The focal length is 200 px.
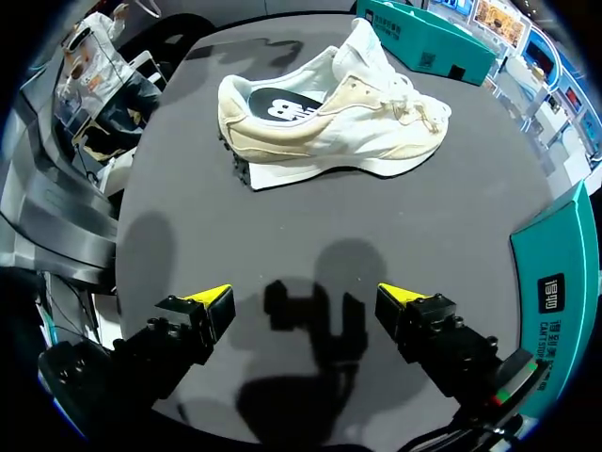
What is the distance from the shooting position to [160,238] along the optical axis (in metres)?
0.213

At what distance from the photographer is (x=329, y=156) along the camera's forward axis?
0.199 m

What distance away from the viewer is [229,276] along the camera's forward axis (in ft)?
0.636

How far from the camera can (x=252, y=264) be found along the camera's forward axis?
19.8 centimetres

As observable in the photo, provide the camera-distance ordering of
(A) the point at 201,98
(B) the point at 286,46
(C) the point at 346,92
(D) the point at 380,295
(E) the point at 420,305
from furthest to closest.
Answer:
(B) the point at 286,46 → (A) the point at 201,98 → (C) the point at 346,92 → (D) the point at 380,295 → (E) the point at 420,305

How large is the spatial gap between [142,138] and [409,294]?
1.608 feet

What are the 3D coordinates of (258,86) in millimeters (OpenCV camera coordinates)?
(-47, -131, 165)

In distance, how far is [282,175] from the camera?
21.3 cm

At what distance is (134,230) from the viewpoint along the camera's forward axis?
8.65 inches

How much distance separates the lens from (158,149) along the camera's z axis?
0.272 metres

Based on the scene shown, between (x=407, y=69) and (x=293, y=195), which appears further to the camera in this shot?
(x=407, y=69)

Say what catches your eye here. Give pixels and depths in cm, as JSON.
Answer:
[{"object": "shoe", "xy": [329, 106], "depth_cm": 14.2}]

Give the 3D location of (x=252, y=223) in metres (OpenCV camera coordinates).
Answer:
(-0.058, 0.007, 0.213)

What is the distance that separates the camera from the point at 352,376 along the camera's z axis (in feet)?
0.492

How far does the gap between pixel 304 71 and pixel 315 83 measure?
2.0 cm

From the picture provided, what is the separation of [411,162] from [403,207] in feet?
0.189

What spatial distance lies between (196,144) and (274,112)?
17.2cm

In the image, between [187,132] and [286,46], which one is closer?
[187,132]
